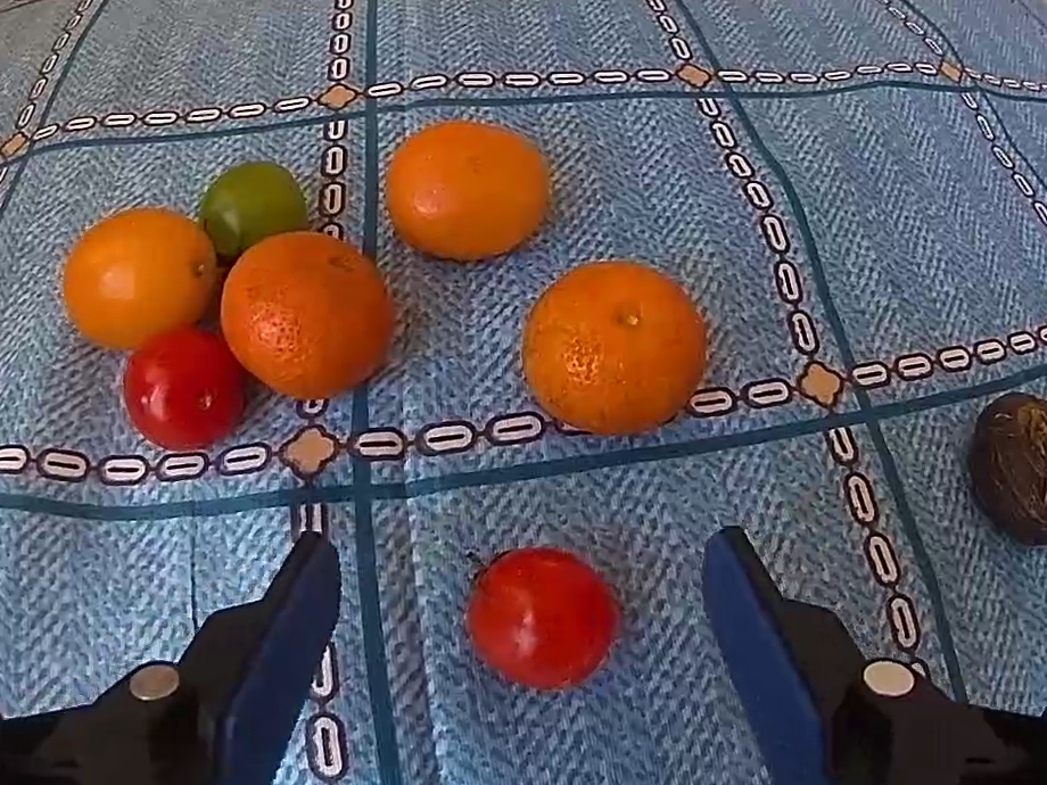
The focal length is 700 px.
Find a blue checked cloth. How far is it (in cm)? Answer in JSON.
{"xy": [126, 58], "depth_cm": 22.6}
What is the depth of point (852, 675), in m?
0.073
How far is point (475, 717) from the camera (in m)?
0.124
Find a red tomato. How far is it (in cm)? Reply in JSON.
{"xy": [537, 613], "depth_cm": 11.8}
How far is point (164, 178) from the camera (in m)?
0.196
